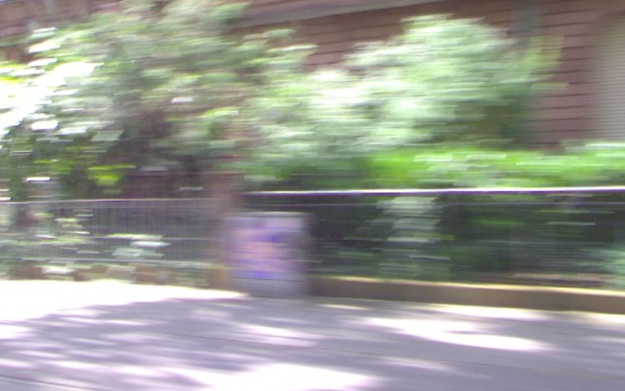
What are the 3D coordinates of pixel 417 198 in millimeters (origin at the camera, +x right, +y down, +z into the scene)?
(1157, 34, 9744)

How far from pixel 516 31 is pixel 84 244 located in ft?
27.7

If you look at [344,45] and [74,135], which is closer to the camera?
[74,135]

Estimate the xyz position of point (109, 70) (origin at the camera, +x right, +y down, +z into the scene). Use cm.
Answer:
(-324, -194, 1242)

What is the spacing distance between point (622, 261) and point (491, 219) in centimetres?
138

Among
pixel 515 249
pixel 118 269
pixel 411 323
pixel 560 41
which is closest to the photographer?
pixel 411 323

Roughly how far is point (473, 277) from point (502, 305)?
0.45 m

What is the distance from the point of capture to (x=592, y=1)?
48.1 feet

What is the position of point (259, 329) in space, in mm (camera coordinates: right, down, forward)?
(-547, 1296, 8067)

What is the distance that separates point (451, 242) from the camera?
32.2 feet

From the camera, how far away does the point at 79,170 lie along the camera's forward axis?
12890 millimetres

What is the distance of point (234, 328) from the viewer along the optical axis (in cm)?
803

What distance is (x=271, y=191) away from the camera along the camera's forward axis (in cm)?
1059

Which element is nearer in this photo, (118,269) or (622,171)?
(622,171)

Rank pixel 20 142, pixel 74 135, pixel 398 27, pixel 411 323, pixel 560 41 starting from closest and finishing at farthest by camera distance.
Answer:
pixel 411 323, pixel 74 135, pixel 20 142, pixel 560 41, pixel 398 27

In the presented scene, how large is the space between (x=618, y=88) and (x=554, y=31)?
1381mm

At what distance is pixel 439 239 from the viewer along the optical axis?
32.0 feet

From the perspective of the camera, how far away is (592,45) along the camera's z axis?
14.6 m

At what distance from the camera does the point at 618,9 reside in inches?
573

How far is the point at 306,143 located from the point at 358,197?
125 cm

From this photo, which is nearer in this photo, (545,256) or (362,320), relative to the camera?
(362,320)

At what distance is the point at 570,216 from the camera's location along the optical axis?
9445mm

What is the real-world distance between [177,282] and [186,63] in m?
2.83
